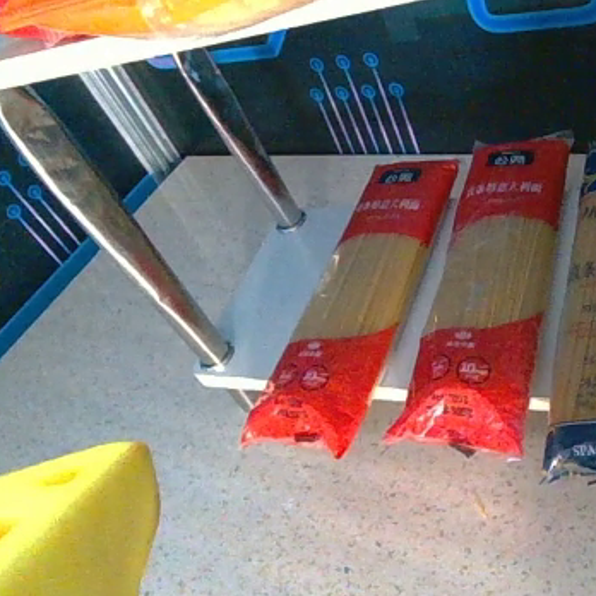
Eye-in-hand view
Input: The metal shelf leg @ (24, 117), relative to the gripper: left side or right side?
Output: left
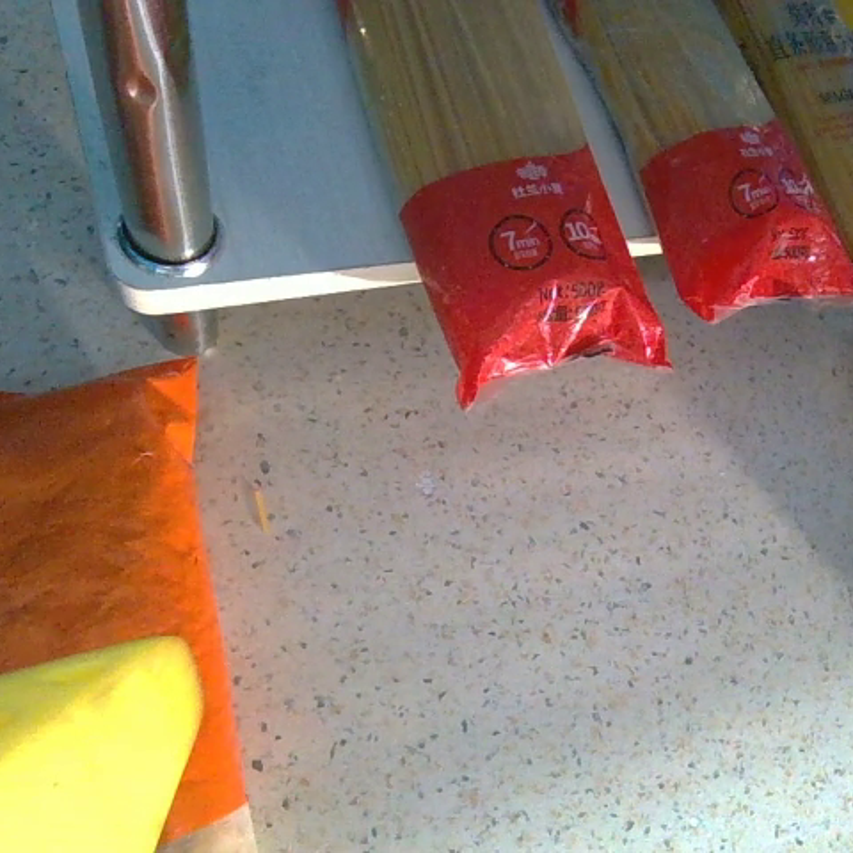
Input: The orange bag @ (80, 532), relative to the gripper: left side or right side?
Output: left
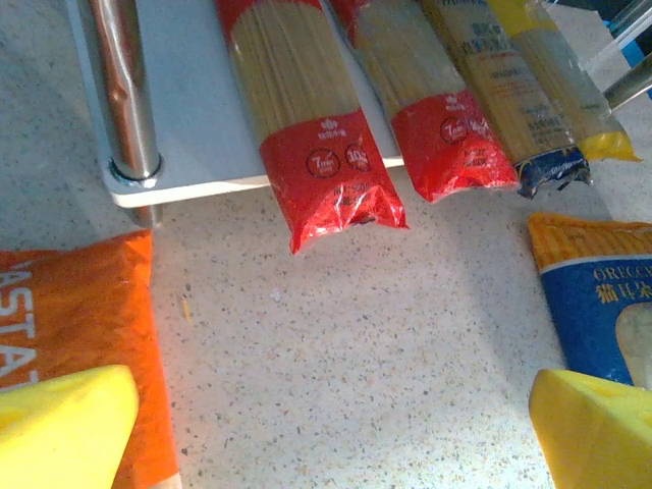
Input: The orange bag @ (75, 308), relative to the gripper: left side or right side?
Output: left
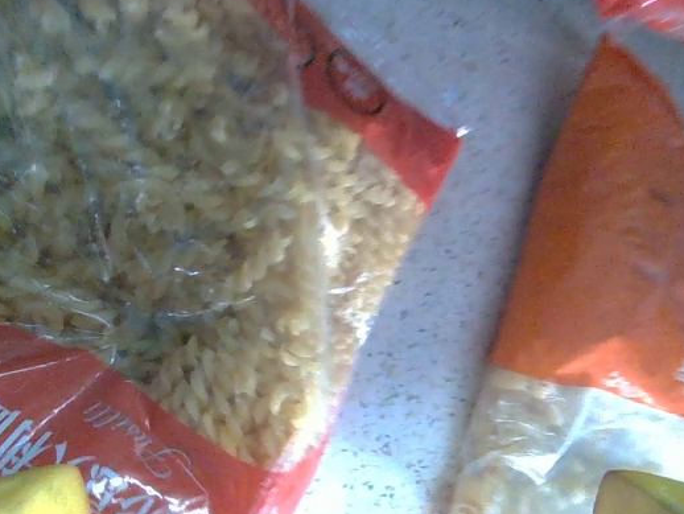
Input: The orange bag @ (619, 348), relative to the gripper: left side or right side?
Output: right
